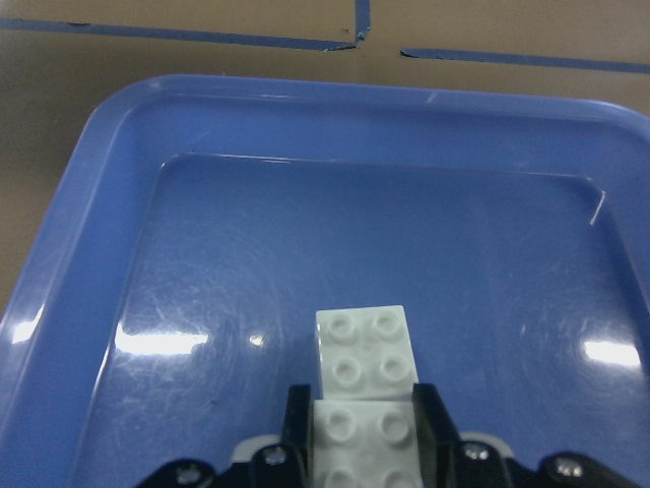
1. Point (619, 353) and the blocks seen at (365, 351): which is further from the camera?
Point (619, 353).
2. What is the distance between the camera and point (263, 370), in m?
0.175 m.
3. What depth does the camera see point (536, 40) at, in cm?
30.8 cm.
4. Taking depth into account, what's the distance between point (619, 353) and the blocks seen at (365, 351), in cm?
10.7 cm.
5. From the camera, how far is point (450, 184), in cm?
23.0 cm.
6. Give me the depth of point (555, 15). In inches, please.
12.8 in.
